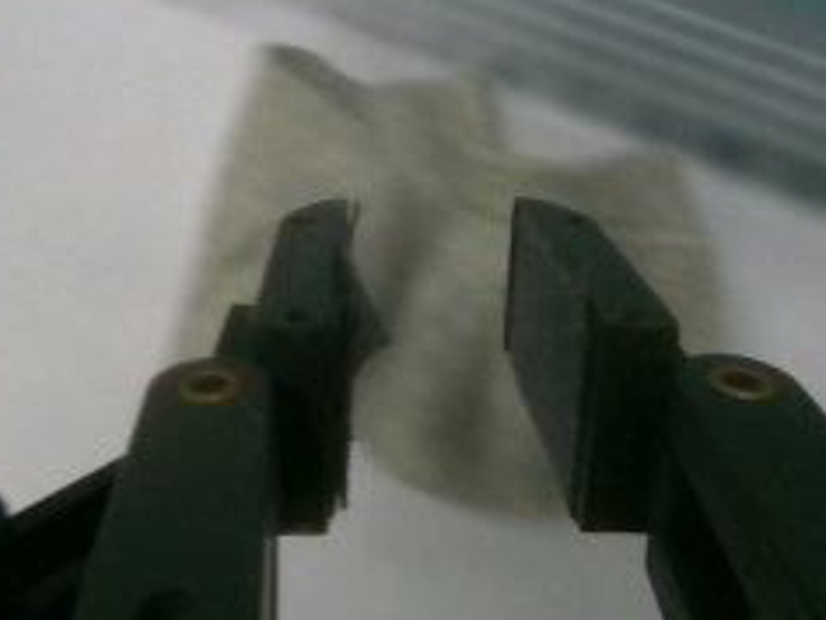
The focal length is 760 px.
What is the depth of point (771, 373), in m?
0.071
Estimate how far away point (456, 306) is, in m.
0.136
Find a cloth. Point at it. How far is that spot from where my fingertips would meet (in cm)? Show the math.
Where the fingertips would meet: at (419, 254), depth ≈ 11.2 cm
Cloth: at (390, 145), depth ≈ 15.9 cm
Forward = object depth - fingertip depth = 15.9 - 11.2 = 4.7 cm
Right of the fingertips ≈ -0.2 cm
Down from the fingertips ≈ -2.0 cm
Total distance = √(forward² + right² + down²) = √(4.7² + (-0.2)² + (-2.0)²) = 5.1 cm
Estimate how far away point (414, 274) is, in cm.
14.0
